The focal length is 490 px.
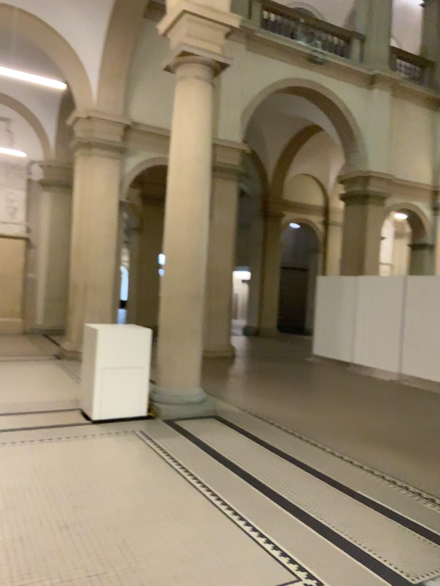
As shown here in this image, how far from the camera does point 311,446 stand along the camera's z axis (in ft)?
15.3

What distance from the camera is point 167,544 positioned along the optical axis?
111 inches

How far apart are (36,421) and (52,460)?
0.94 meters

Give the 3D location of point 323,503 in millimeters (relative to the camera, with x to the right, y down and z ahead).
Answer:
(718, 1494, 3455)

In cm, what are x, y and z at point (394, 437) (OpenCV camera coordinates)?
(175, 148, 498)

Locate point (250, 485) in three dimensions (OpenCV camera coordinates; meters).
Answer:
(0.22, 1.46, 3.70)

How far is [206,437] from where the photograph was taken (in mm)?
4754

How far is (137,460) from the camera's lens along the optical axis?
4.09 meters

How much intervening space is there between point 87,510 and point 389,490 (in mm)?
2236

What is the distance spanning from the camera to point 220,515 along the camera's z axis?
10.5 ft

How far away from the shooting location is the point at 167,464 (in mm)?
4020

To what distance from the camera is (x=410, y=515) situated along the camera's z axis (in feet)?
11.0

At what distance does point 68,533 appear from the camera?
288 centimetres

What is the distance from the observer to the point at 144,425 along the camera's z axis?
4.99 metres
